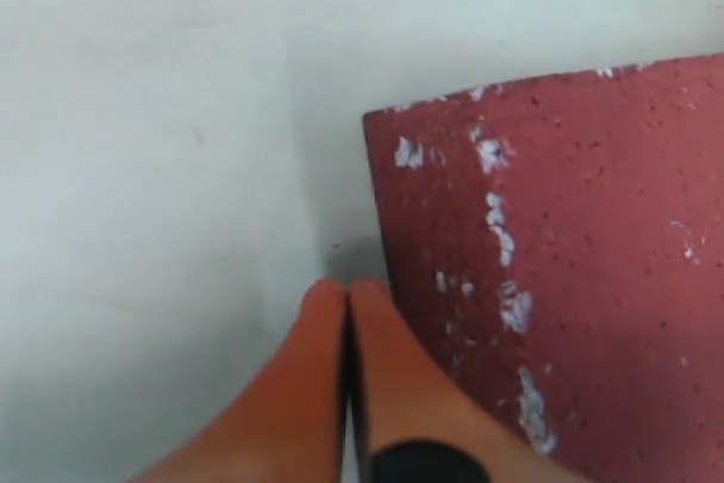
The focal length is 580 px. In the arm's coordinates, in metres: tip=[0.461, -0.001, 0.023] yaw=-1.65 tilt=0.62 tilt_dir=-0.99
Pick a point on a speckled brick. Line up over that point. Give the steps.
Speckled brick: at (529, 265)
Where the gripper would land: (281, 295)
Gap right in the picture ≈ 0.025 m
Gap up in the picture ≈ 0.014 m
Picture right, in the arm's axes = (cos(yaw), sin(yaw)) = (cos(-1.65), sin(-1.65)) = (-0.079, -0.997)
Picture up, in the arm's axes = (-sin(yaw), cos(yaw)) = (0.997, -0.079)
Move = gap right * picture right + gap up * picture up = 0.025 * (-0.079, -0.997) + 0.014 * (0.997, -0.079) = (0.012, -0.026) m
Target = tip + move = (0.461, -0.001) + (0.012, -0.026) = (0.473, -0.027) m
Length of the move = sqrt(0.012^2 + (-0.026)^2) = 0.029 m
Already lined up (within 0.02 m)? 0.029 >= 0.02, so no
